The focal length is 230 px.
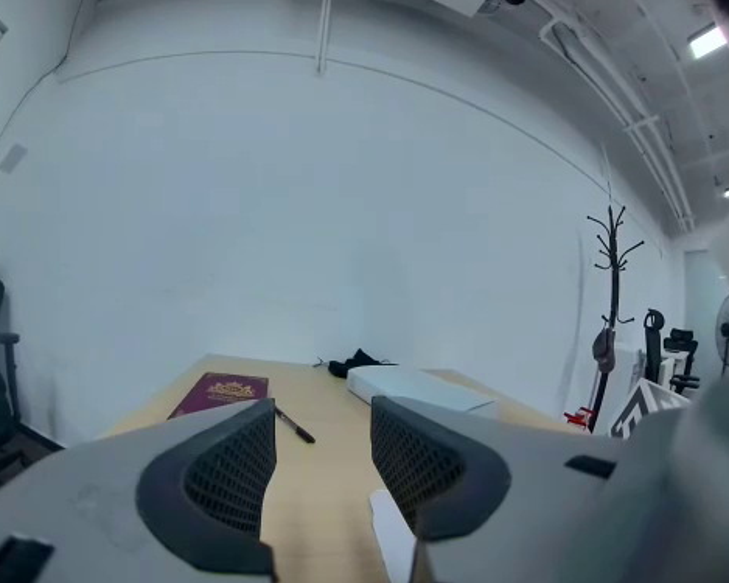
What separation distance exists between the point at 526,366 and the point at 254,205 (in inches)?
59.46

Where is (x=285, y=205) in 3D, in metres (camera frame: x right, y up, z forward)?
(-0.279, 0.312, 0.782)

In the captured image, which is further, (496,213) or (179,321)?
(496,213)

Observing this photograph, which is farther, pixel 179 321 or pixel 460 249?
pixel 460 249

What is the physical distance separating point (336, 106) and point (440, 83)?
65.5cm

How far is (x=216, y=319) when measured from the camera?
0.712 m

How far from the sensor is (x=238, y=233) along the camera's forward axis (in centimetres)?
73.2

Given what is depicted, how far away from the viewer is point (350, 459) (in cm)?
33.9

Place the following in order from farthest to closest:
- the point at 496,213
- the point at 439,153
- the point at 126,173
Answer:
the point at 496,213 → the point at 439,153 → the point at 126,173

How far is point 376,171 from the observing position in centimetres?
88.9

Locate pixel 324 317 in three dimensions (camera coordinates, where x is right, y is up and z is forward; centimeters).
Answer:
(-14.3, -9.6, 83.2)

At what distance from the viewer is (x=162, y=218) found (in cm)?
63.7

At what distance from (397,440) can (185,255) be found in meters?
0.888

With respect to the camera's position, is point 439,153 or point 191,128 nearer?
point 191,128

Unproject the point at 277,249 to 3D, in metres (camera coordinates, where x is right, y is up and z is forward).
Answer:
(-0.303, 0.149, 0.777)

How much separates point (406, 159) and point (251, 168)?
637mm

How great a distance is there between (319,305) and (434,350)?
51.4cm

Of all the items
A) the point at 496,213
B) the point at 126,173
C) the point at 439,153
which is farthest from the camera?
the point at 496,213

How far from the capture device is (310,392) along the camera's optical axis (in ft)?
1.890

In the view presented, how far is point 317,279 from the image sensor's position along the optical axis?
0.823 metres

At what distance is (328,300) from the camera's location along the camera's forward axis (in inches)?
32.91

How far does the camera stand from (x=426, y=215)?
0.956 m

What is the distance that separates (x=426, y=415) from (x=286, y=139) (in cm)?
99.5
